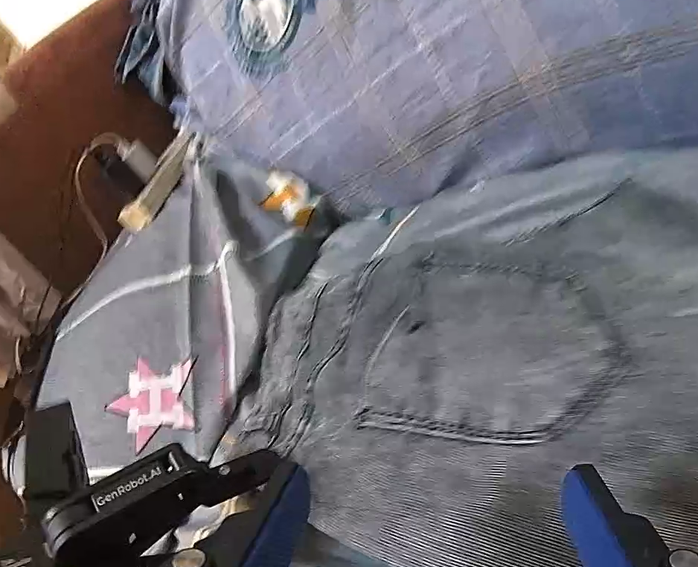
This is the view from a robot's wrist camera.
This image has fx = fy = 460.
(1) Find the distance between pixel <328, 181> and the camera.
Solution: 53.2 cm.
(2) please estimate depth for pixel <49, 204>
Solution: 56.3 cm.
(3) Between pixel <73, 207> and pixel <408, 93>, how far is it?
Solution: 49.8 cm.
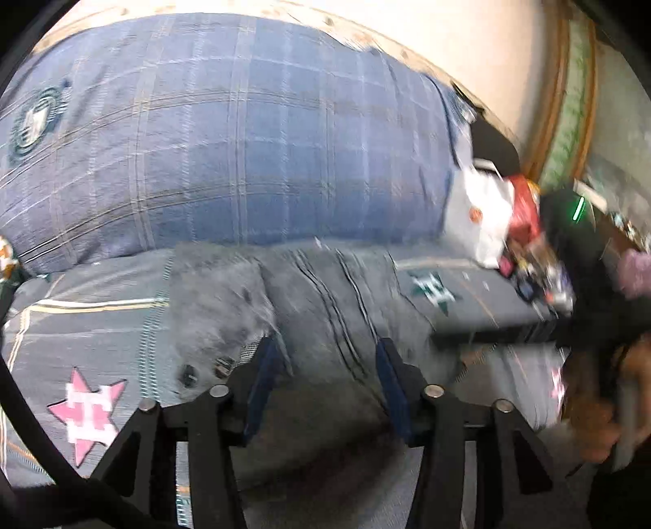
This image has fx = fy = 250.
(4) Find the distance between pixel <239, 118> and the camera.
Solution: 28.7 cm.
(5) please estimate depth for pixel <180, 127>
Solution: 24.8 cm.
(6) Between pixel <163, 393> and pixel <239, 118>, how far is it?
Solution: 34.9 cm.
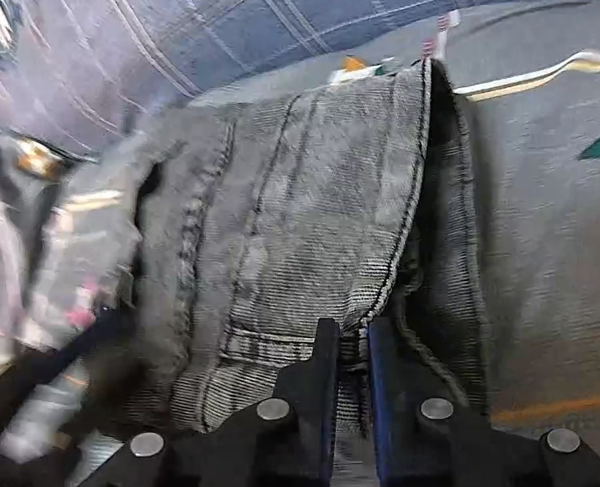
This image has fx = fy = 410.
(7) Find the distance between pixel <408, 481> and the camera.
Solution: 6.9 cm.
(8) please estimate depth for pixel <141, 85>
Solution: 46.4 cm.
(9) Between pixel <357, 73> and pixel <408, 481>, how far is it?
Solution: 31.5 cm.
